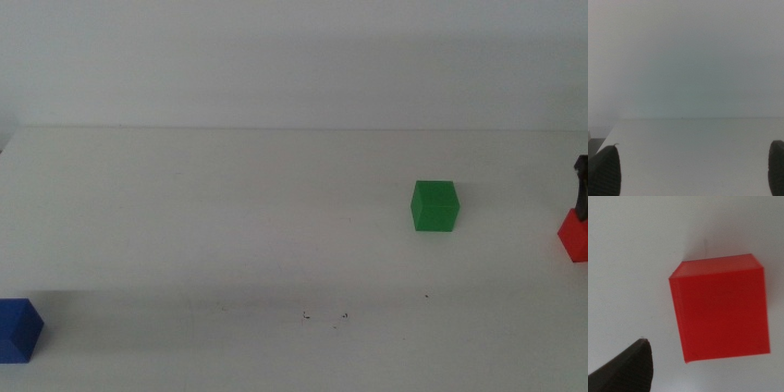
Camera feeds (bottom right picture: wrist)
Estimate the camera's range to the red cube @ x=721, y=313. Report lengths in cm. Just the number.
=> 13.6
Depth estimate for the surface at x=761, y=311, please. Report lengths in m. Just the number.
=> 0.133
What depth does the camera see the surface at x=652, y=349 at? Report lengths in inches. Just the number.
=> 7.9
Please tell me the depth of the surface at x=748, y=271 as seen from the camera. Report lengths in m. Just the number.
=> 0.128
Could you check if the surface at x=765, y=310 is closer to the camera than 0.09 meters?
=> No.
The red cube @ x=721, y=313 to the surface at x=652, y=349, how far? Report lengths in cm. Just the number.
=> 8.5
